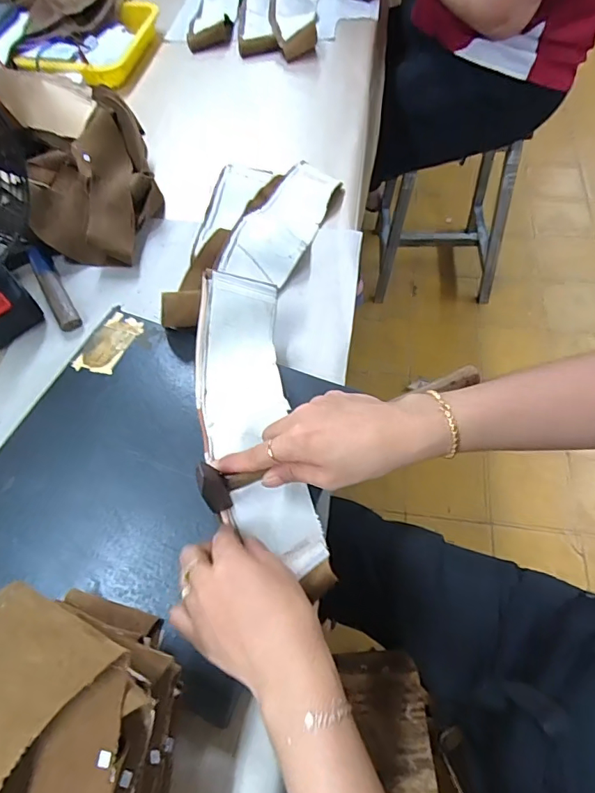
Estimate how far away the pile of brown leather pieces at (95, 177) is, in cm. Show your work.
Edges: (95, 88), (96, 267)
Actual size ≈ 23.0 cm
Size in the image = √((96 - 95)² + (267 - 88)²) = 179 px
Focal length ≈ 480 px
Depth = focal length × actual size / size in the image = 480 × 23.0 / 179 = 61.7 cm
